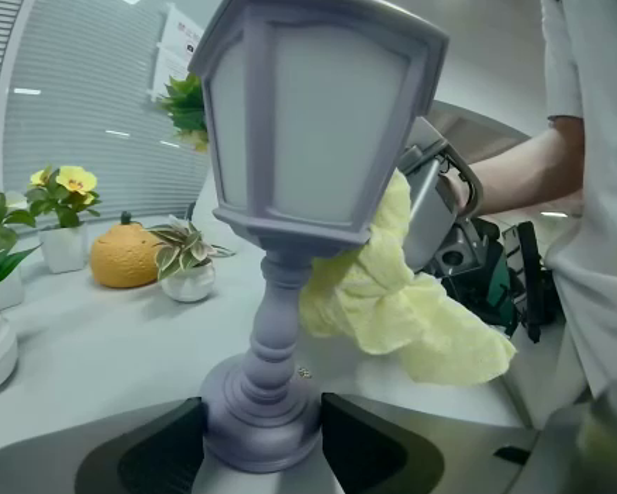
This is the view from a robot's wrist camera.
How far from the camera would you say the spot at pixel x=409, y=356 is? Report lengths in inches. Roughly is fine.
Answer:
4 inches
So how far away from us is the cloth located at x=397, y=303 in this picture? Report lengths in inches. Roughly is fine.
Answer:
3 inches
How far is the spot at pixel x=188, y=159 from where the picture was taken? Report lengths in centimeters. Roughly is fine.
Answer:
94 centimeters
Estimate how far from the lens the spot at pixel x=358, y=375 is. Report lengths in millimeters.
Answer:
151 millimeters
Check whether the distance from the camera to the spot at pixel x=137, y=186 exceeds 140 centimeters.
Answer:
no
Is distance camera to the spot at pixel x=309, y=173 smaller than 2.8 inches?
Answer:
yes
